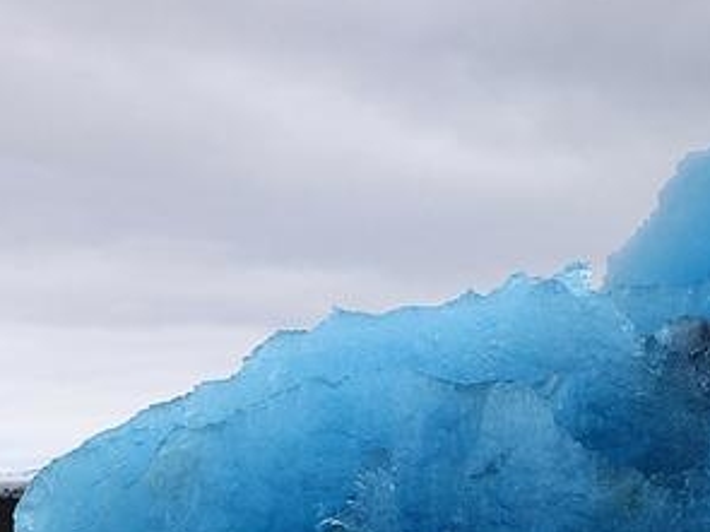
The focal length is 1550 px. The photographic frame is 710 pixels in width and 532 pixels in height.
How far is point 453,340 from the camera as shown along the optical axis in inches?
1203

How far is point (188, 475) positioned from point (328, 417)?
9.32ft

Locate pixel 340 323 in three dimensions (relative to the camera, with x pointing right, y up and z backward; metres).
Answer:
(-0.28, -1.16, -31.10)

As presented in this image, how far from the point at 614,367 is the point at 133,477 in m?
9.65

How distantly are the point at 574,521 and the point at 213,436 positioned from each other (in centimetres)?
683

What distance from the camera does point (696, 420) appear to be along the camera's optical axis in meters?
28.5

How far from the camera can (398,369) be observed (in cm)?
2926

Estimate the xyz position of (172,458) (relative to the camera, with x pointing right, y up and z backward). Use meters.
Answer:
(-3.43, -3.62, -29.24)

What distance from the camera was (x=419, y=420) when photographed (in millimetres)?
28277

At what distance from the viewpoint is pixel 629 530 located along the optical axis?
27014 millimetres

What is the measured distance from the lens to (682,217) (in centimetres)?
3466

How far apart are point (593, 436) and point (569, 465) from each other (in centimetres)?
206

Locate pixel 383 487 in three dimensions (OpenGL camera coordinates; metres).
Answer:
(0.52, -3.96, -27.56)

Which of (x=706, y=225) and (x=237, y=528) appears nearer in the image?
(x=237, y=528)

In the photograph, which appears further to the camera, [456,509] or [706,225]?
[706,225]

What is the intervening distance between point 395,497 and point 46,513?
798cm

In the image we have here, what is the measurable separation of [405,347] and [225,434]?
4.10 m

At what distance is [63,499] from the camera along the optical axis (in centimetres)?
3129

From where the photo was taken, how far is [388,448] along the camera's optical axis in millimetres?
28177

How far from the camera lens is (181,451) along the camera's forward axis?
1146 inches
